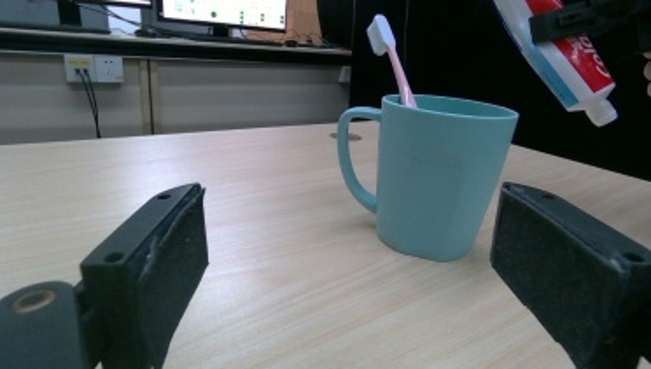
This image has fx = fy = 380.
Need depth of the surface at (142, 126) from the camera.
1376 millimeters.

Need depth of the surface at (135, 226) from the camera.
71 millimeters.

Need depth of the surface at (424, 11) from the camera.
1458 millimeters.

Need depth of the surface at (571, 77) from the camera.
315 millimeters.

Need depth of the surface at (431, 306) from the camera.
214 millimeters.

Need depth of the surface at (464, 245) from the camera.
263 millimeters.

